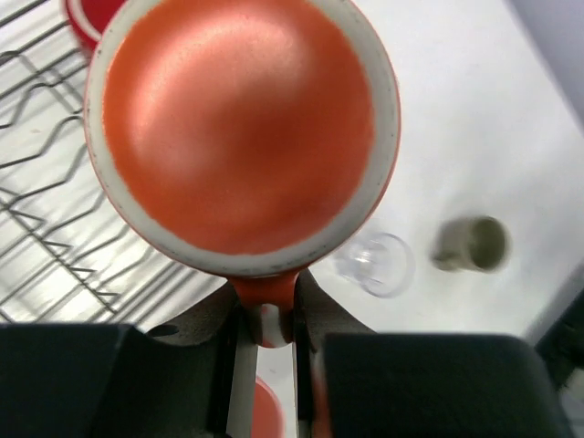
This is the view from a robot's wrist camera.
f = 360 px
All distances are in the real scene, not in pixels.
the point at (150, 159) → the point at (412, 234) length: 0.413 m
the point at (191, 96) z-depth: 0.074 m
the point at (176, 237) to the point at (191, 96) dist: 0.030 m
the point at (340, 209) depth from viewpoint: 0.075 m
the point at (233, 98) range from camera: 0.073 m
measured distance the point at (178, 208) to the point at (340, 209): 0.034 m
the point at (150, 159) distance from lens: 0.074 m
